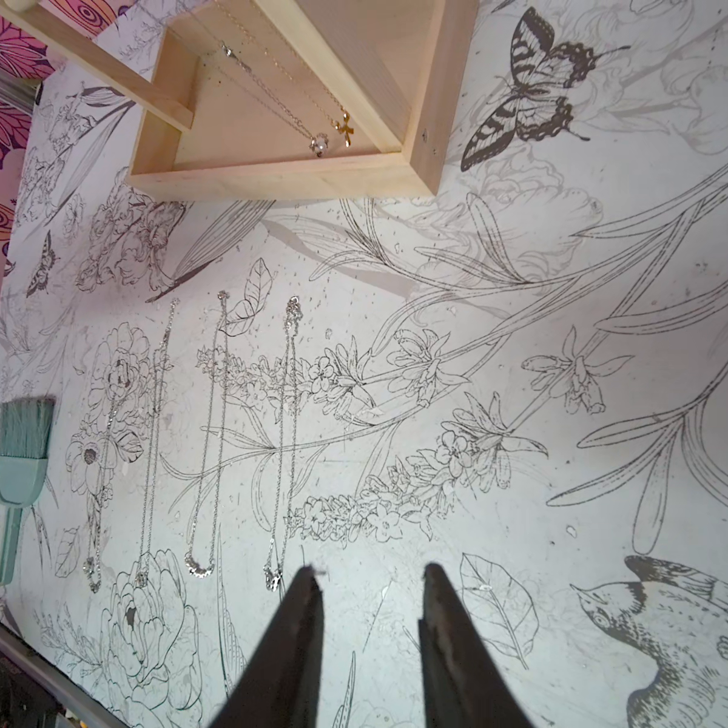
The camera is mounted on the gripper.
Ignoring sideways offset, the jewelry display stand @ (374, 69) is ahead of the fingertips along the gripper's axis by 17 centimetres.
